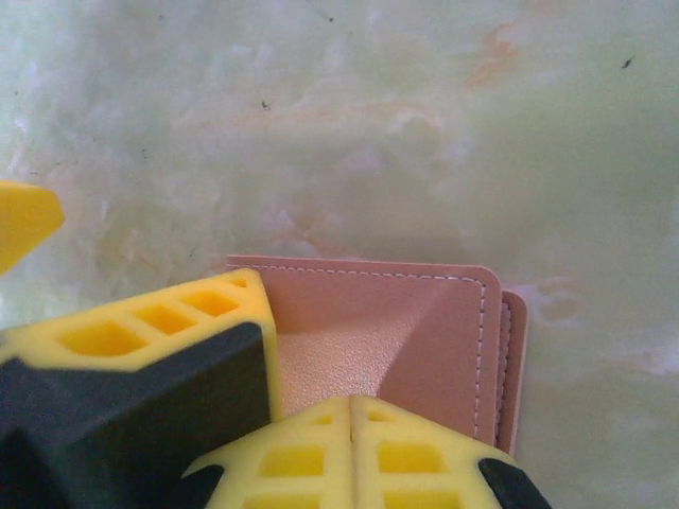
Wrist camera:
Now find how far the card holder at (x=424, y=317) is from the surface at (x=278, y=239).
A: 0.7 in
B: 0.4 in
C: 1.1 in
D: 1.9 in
D
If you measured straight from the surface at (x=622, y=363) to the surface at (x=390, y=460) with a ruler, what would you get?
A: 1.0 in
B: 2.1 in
B
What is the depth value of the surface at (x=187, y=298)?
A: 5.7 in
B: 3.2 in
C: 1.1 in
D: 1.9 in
B
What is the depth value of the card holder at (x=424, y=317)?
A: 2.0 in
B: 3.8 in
B
